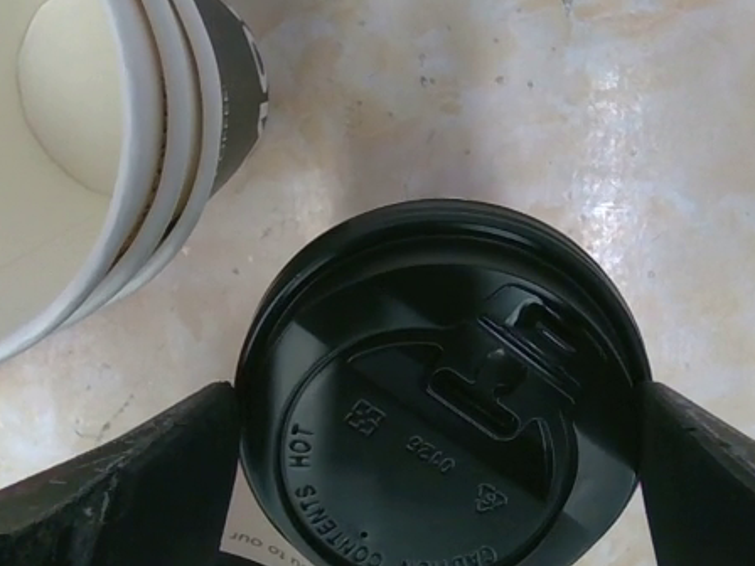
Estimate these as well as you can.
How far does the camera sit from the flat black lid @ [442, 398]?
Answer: 137 mm
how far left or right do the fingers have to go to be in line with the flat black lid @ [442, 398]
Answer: 1 mm right
